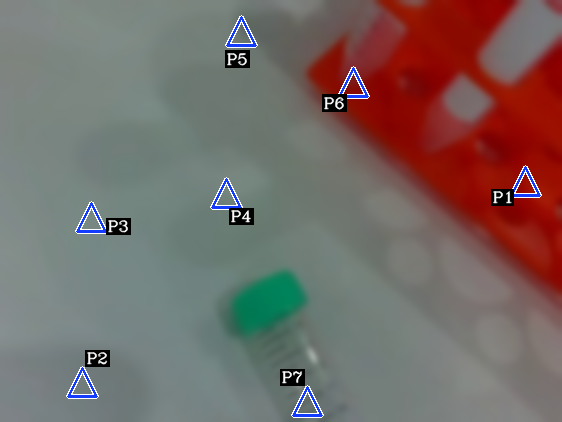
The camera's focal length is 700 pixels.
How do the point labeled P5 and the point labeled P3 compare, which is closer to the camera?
Closer: the point labeled P3
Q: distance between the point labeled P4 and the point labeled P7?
roughly 7.1cm
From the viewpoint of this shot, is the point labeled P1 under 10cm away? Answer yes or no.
no
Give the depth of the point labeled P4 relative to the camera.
Roughly 22.9cm.
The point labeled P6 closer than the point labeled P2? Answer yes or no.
no
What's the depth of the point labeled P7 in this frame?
Around 20.2cm.
